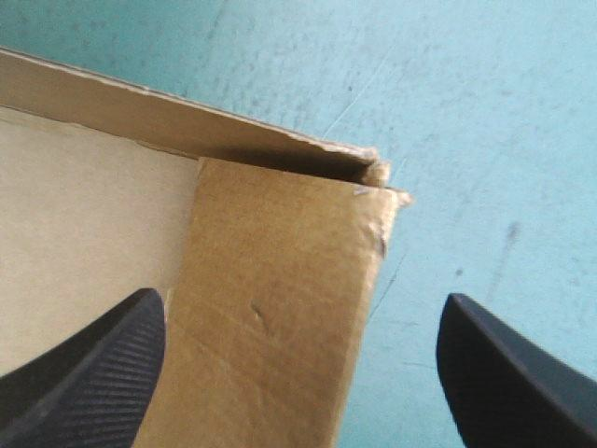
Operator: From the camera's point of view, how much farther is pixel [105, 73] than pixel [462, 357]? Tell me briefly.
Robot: The range offset of pixel [105, 73] beyond pixel [462, 357] is 12.9 centimeters.
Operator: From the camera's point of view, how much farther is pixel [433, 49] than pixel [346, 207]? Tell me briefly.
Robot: The range offset of pixel [433, 49] beyond pixel [346, 207] is 11.6 centimeters.
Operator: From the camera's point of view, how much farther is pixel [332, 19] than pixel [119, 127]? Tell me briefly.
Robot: The range offset of pixel [332, 19] beyond pixel [119, 127] is 3.6 centimeters.
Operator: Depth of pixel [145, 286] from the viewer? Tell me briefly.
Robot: Pixel [145, 286] has a depth from the camera of 23.7 centimeters.
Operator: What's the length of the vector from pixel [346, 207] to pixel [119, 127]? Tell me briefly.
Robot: Taking depth into account, pixel [346, 207] and pixel [119, 127] are 12.6 centimeters apart.
